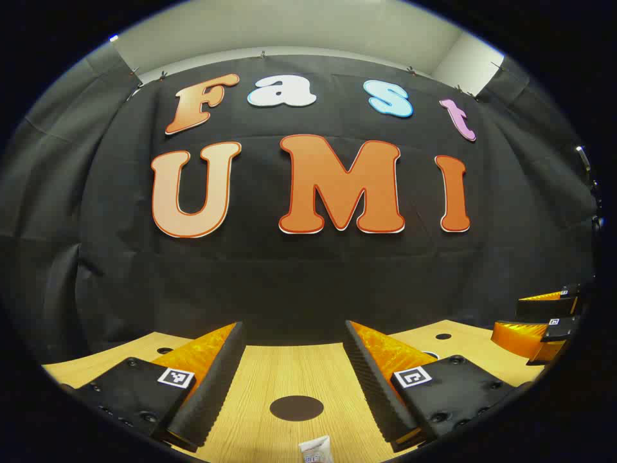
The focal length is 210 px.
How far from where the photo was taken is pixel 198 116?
0.513 metres

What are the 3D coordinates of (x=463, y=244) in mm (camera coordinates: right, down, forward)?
(565, 49, 593)

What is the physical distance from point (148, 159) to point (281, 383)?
838mm

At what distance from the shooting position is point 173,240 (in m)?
0.504

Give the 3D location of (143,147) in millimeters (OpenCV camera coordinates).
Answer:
(-579, -350, 495)

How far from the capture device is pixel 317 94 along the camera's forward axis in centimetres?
55.1

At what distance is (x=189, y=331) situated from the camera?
503 mm

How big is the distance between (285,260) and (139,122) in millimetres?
806

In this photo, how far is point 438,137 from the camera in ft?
1.864

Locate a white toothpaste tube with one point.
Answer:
(315,449)

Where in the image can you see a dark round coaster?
(296, 408)

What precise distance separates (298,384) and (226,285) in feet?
1.152

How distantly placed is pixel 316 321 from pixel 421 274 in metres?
0.375

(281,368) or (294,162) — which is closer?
(281,368)

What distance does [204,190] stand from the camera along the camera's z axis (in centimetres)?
51.5

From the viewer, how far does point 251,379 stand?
33.0 centimetres

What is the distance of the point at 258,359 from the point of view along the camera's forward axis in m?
0.431
